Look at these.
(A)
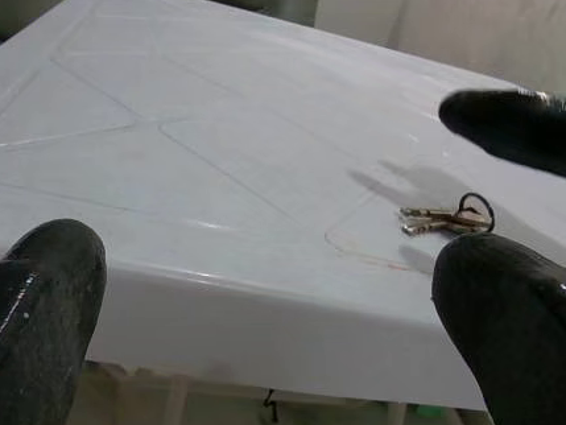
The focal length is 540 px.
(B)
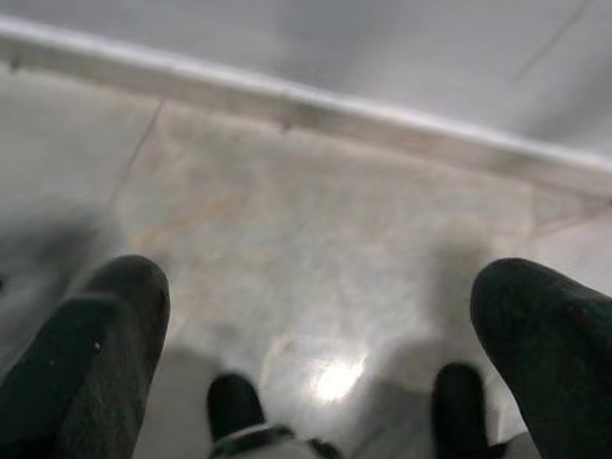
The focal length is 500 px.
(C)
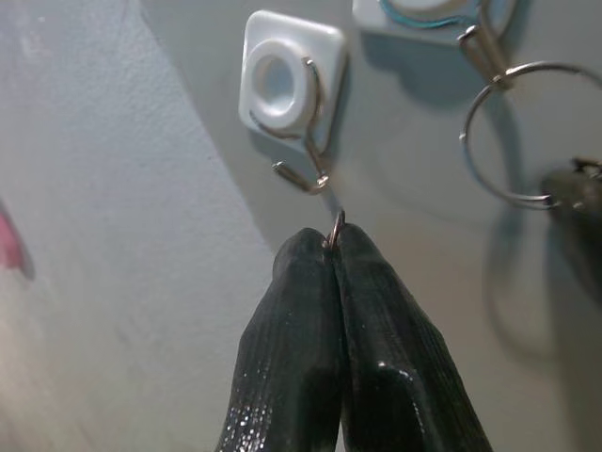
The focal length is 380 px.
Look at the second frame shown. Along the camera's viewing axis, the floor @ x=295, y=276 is 0.677 m out.
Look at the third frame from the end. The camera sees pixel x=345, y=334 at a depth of 0.191 m.
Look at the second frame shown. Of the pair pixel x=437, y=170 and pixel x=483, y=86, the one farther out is pixel x=437, y=170.
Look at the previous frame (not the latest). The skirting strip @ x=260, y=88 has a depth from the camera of 0.620 m.
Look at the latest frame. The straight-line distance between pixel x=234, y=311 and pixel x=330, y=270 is 0.133 m.
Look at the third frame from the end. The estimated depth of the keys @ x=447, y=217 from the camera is 0.279 m.
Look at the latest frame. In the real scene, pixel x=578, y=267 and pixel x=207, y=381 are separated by 0.225 m, point to point.
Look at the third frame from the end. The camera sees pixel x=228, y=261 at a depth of 0.184 m.
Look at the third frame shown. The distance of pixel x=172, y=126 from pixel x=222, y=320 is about 0.105 m.
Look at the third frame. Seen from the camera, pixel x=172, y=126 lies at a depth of 0.183 m.
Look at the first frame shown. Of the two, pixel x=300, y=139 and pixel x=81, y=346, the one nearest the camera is pixel x=81, y=346.
